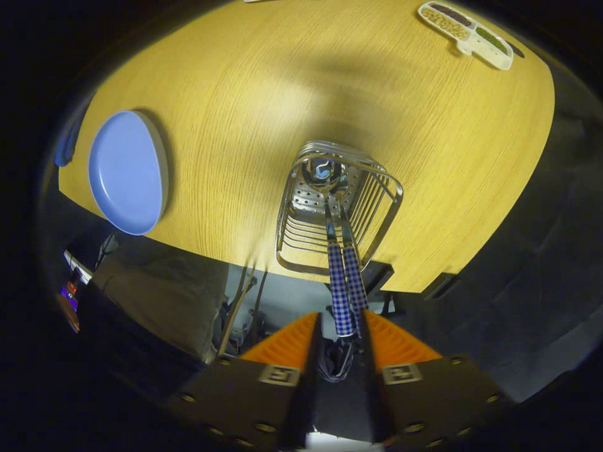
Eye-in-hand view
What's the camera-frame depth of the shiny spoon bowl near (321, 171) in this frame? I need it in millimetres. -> Around 211 mm
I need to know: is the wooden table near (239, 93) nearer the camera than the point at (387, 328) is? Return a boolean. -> False
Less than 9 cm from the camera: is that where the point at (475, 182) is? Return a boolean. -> False
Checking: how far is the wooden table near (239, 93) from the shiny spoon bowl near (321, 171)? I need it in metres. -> Around 0.137 m
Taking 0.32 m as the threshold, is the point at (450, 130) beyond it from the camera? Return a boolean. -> False
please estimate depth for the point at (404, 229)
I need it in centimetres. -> Around 26.6 cm
